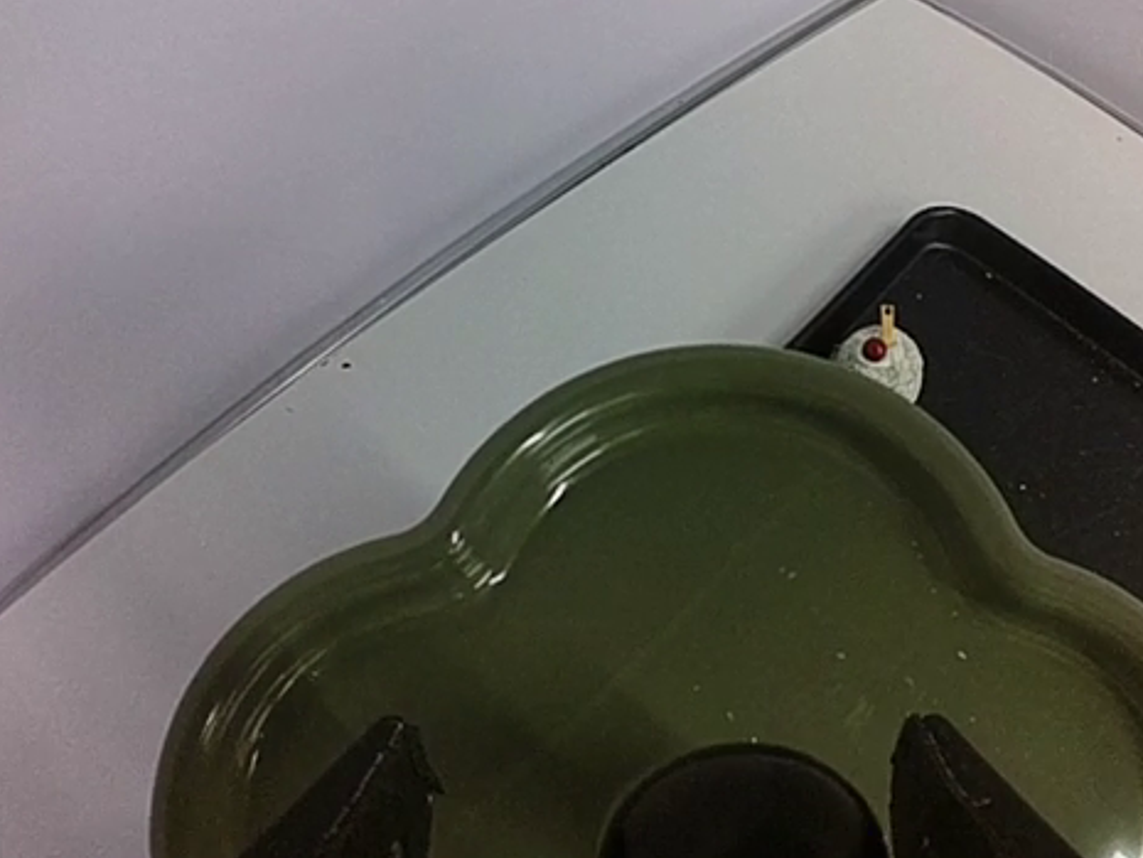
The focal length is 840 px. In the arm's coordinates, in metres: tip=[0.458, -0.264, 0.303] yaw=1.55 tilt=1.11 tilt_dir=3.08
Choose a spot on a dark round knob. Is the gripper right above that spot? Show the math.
Dark round knob: at (743, 837)
Spot straight below the gripper: (619, 854)
Error right in the picture ≈ 0.005 m
Error up in the picture ≈ -0.012 m (measured parallel to the ground, though from here the point appears above the landing spot)
Picture right, in the arm's axes = (cos(yaw), sin(yaw)) = (cos(1.55), sin(1.55)) = (0.021, 1.000)
Picture up, in the arm's axes = (-sin(yaw), cos(yaw)) = (-1.000, 0.021)
Move = error right × picture right + error up × picture up = 0.005 × (0.021, 1.000) + (-0.012) × (-1.000, 0.021) = (0.012, 0.005) m
Goal = tip + move = (0.458, -0.264) + (0.012, 0.005) = (0.470, -0.259) m
Length of the move = √(0.012² + 0.005²) = 0.013 m
Lined up (within 0.02 m)? 0.013 < 0.02, so yes
